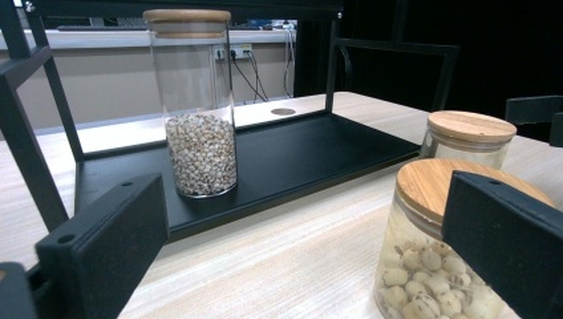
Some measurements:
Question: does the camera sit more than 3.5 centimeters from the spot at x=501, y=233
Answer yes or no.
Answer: yes

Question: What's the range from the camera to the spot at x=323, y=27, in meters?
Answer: approx. 1.448 meters

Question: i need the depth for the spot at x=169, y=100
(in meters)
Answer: approx. 0.244 meters

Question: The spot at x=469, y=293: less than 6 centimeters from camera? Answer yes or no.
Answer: no

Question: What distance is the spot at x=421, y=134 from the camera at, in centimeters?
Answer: approx. 47.1 centimeters

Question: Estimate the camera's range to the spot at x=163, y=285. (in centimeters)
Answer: approx. 19.6 centimeters

